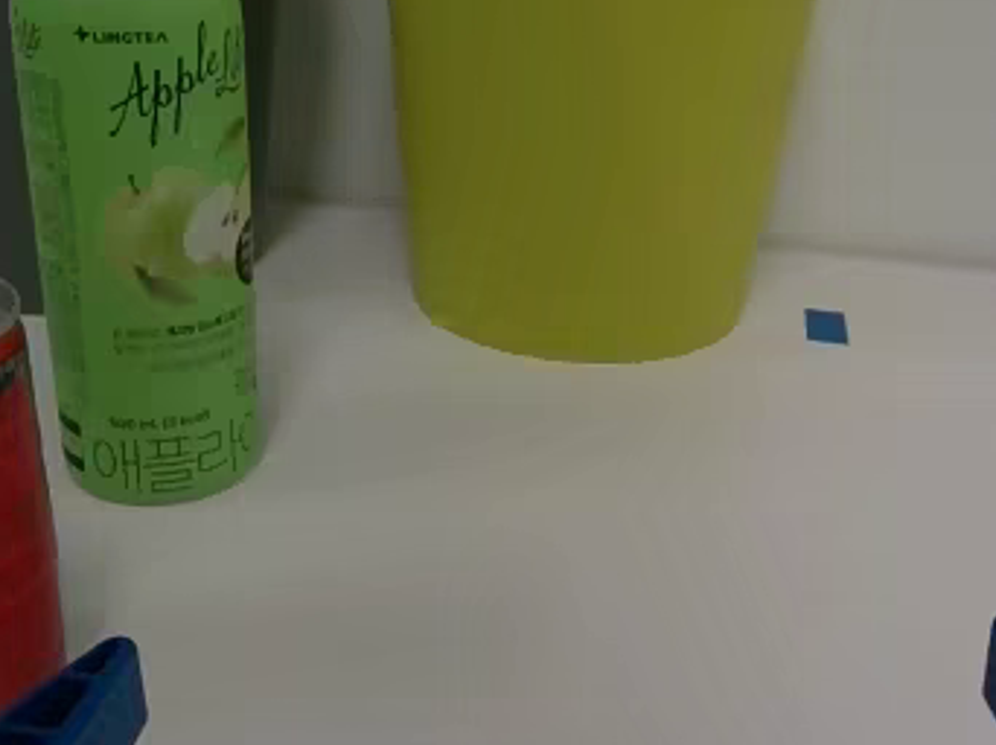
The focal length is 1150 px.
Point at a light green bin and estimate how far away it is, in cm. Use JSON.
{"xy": [598, 30], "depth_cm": 41.6}
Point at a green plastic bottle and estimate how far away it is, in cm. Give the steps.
Location: (132, 56)
Edge pixels: (26, 153), (244, 143)
Span in the image = sqrt((244 - 26)^2 + (153 - 143)^2) = 218 px
True span: about 5.9 cm
Distance = focal length * true span / span in the image = 1150 * 5.9 / 218 = 31.1 cm
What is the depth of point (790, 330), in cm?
52.9
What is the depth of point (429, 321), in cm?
51.2
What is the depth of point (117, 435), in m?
0.348
